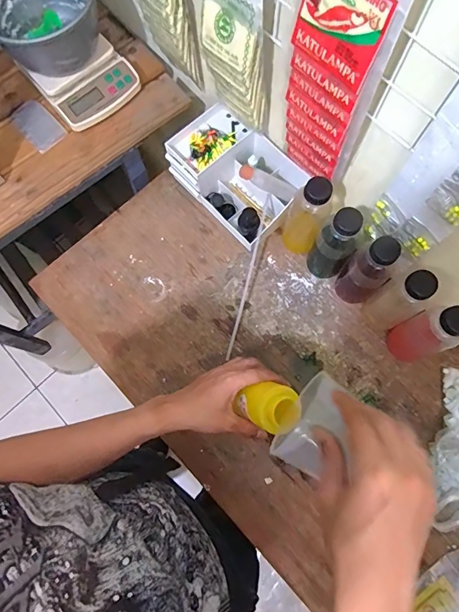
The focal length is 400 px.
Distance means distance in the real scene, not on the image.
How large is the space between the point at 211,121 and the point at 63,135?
274mm

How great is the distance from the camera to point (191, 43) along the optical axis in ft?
2.210

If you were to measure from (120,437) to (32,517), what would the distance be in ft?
0.522

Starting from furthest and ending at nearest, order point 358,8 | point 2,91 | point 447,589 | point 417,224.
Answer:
point 2,91 → point 447,589 → point 417,224 → point 358,8

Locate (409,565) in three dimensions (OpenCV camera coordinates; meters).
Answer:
(0.128, 0.184, 0.286)

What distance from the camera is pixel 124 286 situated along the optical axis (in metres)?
0.760

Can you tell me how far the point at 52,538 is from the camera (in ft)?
0.972

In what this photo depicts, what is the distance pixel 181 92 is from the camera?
2.528 feet

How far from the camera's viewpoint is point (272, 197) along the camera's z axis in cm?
74.0

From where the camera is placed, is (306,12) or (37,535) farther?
(306,12)

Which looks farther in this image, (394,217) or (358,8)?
(394,217)

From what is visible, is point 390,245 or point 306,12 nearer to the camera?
point 306,12

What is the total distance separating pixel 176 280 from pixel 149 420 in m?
0.335

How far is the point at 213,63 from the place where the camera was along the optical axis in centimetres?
60.8

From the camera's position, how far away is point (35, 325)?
43.97 inches

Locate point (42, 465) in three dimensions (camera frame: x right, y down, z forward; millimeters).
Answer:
(-201, 172, 433)

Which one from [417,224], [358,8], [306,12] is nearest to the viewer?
[358,8]

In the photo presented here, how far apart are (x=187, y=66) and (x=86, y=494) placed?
2.266ft

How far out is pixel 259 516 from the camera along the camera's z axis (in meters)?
0.675

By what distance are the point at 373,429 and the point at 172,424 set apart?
26.0cm

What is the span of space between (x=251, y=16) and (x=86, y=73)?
385mm

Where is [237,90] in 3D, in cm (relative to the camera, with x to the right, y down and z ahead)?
(1.2, -32.4, 60.5)

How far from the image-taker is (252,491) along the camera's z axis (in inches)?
26.34
